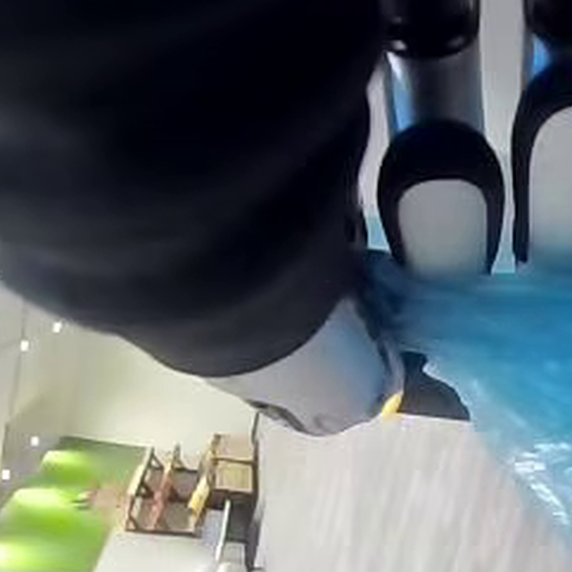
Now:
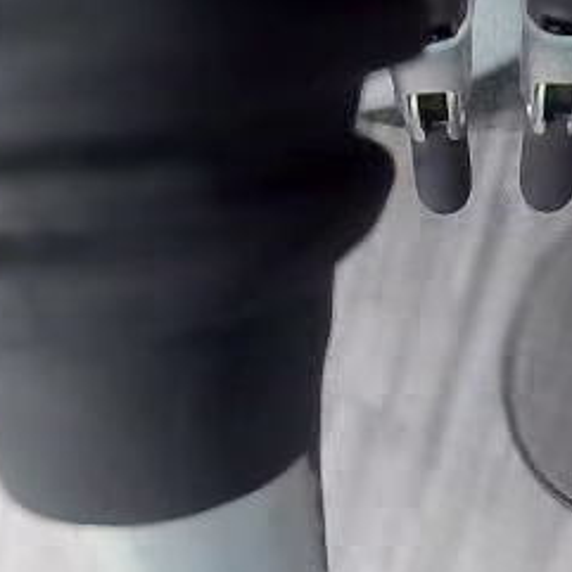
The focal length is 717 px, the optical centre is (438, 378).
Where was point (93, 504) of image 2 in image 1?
on the gripper
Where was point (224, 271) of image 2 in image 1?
on the gripper
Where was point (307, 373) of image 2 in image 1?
on the gripper
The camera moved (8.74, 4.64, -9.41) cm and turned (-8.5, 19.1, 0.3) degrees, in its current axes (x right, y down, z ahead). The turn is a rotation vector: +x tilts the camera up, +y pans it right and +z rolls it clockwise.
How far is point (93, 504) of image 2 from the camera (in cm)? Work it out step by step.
Match in image 1: it moves with the camera, so can't triangulate
Depth ≈ 6.2 cm
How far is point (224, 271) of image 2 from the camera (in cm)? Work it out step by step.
Match in image 1: it moves with the camera, so can't triangulate
Depth ≈ 5.2 cm
